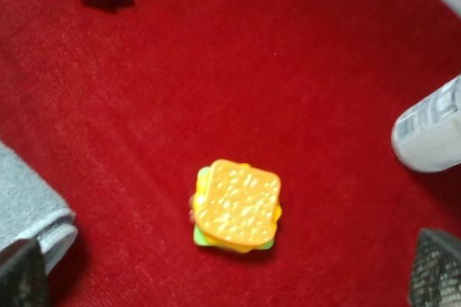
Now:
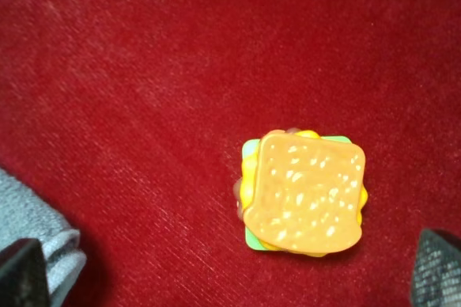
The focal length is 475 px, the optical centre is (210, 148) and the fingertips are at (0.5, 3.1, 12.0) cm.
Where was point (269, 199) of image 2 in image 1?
[214, 204]
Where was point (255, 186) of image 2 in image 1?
[205, 194]
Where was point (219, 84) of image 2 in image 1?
[186, 130]
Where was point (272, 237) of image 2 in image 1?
[213, 230]
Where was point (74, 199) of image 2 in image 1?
[70, 198]
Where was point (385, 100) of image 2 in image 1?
[298, 155]
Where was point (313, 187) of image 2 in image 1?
[244, 199]
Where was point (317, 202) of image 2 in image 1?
[246, 210]
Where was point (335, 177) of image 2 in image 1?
[260, 194]
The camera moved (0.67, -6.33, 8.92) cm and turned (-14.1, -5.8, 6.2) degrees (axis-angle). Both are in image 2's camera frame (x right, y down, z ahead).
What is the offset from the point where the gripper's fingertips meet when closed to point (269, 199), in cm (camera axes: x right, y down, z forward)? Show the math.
Match in image 1: (214, 204)
Lens distortion: small
Without the rotation = (214, 204) rotated by (14.1, 5.8, -6.2) degrees = (262, 83)
Disparity in y = 83 - 199 = -116 px
Pixels from centre = 83 - 148 = -65 px
Depth = (focal length × move down - pixels from centre × move ahead) / disparity = (475 × (-6.33) - (-65) × 8.92) / (-116) = (-3006.75 - (-579.8)) / (-116) = -2426.95 / (-116) = 20.9 cm
Right of the camera = (x - centre x) × depth / focal length = (269 - 210) × 20.9 / 475 = 2.6 cm
Down from the camera = (y - centre y) × depth / focal length = (199 - 148) × 20.9 / 475 = 2.2 cm
From the fingertips = (right, down, depth) - fingertips = (2.6, 2.2, 20.9) - (0.5, 3.1, 12.0) = (2.1, -0.9, 8.9) cm
If I closed now, would that point be between the fingertips? no
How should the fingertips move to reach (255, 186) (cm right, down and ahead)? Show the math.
Match in image 1: (205, 194)
Lens distortion: small
Without the rotation = (205, 194) rotated by (14.1, 5.8, -6.2) degrees = (252, 74)
Disparity in y = 74 - 186 = -112 px
Pixels from centre = 74 - 148 = -74 px
Depth = (focal length × move down - pixels from centre × move ahead) / disparity = (475 × (-6.33) - (-74) × 8.92) / (-112) = (-3006.75 - (-660.08)) / (-112) = -2346.67 / (-112) = 21.0 cm
Right of the camera = (x - centre x) × depth / focal length = (255 - 210) × 21.0 / 475 = 2.0 cm
Down from the camera = (y - centre y) × depth / focal length = (186 - 148) × 21.0 / 475 = 1.7 cm
From the fingertips = (right, down, depth) - fingertips = (2.0, 1.7, 21.0) - (0.5, 3.1, 12.0) = (1.5, -1.4, 9.0) cm
If I closed now, would that point be between the fingertips? no
